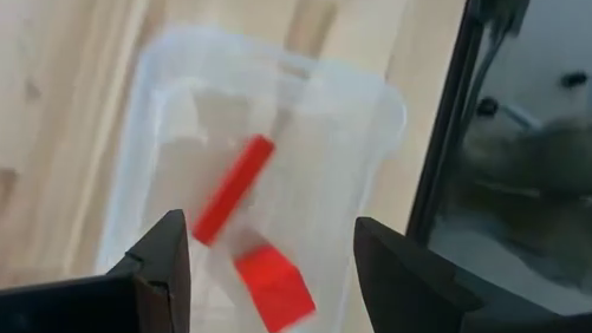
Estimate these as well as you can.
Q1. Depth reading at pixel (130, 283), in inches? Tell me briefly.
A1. Along the camera's viewing axis, pixel (130, 283) is 1.6 inches out.

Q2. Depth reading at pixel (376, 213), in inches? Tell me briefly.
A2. Along the camera's viewing axis, pixel (376, 213) is 11.8 inches out.

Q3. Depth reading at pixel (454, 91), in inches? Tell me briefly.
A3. Along the camera's viewing axis, pixel (454, 91) is 12.5 inches out.

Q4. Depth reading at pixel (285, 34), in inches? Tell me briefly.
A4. Along the camera's viewing axis, pixel (285, 34) is 10.8 inches out.

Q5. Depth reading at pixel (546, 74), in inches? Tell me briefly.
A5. Along the camera's viewing axis, pixel (546, 74) is 55.3 inches out.

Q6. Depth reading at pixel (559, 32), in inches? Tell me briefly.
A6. Along the camera's viewing axis, pixel (559, 32) is 55.7 inches out.

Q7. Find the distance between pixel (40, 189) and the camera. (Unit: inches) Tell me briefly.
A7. The camera depth at pixel (40, 189) is 9.0 inches.

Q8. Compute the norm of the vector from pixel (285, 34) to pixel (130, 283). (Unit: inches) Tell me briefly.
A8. Straight-line distance, pixel (285, 34) to pixel (130, 283): 10.1 inches.

